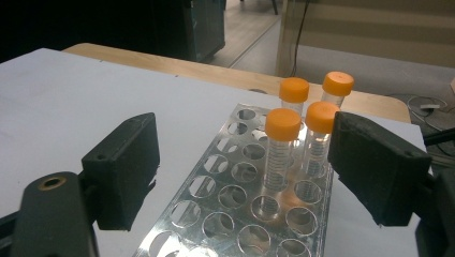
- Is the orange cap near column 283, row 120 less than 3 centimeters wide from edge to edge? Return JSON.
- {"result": true}
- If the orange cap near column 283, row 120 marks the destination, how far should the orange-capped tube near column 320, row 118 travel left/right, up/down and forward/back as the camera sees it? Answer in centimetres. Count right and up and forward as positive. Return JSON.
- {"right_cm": -2.3, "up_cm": -0.1, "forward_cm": -0.3}
